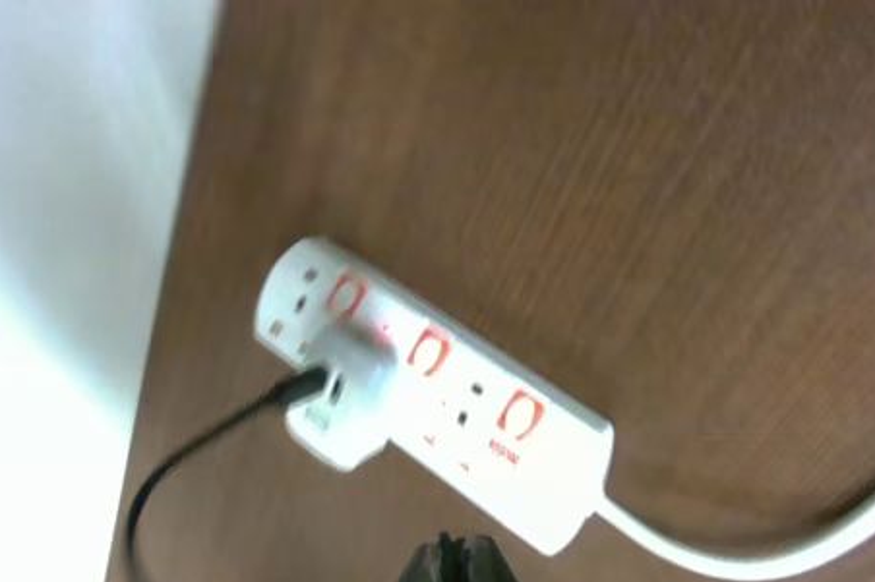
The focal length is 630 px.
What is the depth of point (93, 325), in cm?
40.3
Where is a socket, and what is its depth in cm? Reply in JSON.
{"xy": [481, 418], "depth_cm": 29.7}
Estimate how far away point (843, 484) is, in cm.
25.1
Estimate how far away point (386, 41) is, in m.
0.305
